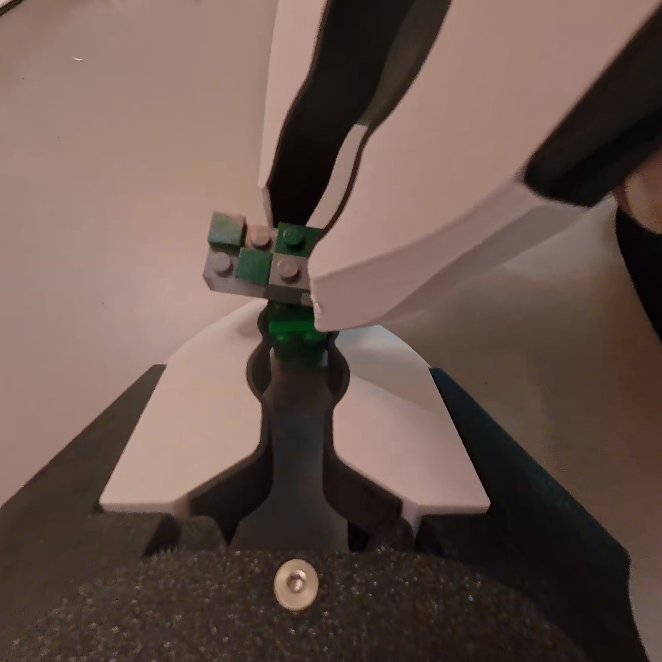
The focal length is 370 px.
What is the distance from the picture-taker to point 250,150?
0.633 ft

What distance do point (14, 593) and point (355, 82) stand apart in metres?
0.102

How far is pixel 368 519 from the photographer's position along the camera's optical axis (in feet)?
0.234

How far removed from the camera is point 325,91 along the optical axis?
7.2 cm

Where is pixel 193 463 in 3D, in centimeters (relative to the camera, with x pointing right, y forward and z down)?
(-2.6, 6.7, 2.5)

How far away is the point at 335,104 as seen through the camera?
7.6cm

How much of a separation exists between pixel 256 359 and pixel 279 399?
5.6cm

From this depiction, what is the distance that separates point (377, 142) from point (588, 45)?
2.6cm

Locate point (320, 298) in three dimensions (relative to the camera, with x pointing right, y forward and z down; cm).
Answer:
(-0.3, 7.7, -0.7)

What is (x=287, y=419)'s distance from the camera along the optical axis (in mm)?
145

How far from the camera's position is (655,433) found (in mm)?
155

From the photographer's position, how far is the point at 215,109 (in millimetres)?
201

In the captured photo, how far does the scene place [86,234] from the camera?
16.7 centimetres

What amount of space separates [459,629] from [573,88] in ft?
0.199

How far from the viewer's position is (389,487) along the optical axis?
0.067 m

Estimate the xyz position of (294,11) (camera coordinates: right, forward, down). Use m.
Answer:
(-0.008, 0.070, -0.061)

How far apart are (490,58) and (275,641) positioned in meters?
0.071
